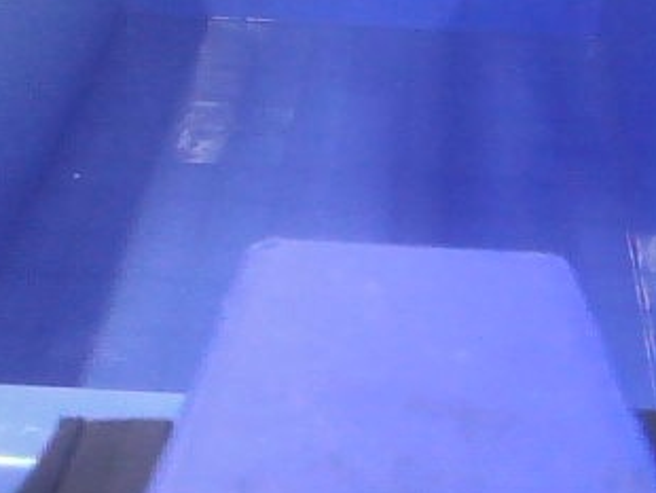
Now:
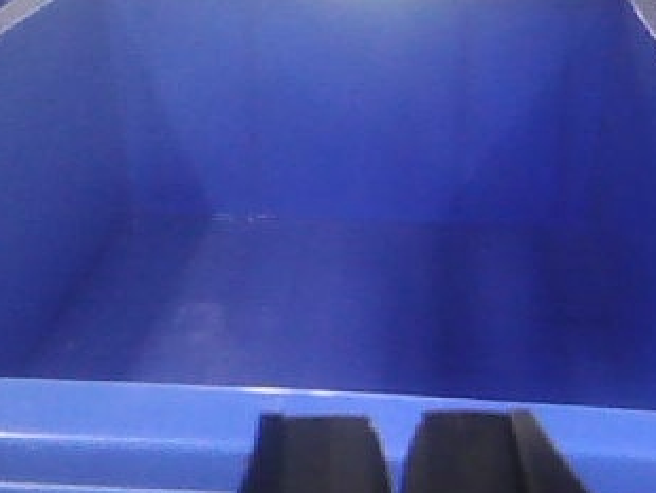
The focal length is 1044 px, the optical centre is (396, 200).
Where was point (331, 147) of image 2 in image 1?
out of view
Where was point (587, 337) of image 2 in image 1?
[591, 171]
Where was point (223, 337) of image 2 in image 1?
[227, 169]
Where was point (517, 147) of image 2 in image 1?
out of view
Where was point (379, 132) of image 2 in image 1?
out of view
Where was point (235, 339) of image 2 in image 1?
[240, 172]
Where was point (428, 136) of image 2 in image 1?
out of view
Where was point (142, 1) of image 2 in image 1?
out of view
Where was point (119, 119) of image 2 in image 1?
out of view
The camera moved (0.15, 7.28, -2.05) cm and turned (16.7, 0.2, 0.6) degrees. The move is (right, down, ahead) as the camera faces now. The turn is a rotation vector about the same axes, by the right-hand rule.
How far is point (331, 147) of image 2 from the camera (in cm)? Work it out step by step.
In image 1: out of view, so can't triangulate
Depth by eye ≈ 69.5 cm
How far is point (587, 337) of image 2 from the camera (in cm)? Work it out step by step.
In image 1: (591, 171)
Lens distortion: small
Without the rotation = (591, 171) rotated by (-16.7, -0.2, -0.6) degrees = (595, 480)
Disparity in y = 480 − 337 = 143 px
Pixels from centre = 480 − 200 = 280 px
Depth = (focal length × move down − pixels from centre × move ahead) / disparity = (1044 × 7.28 − 280 × (-2.05)) / 143 = (7600.32 − (-574)) / 143 = 8174.32 / 143 = 57.2 cm
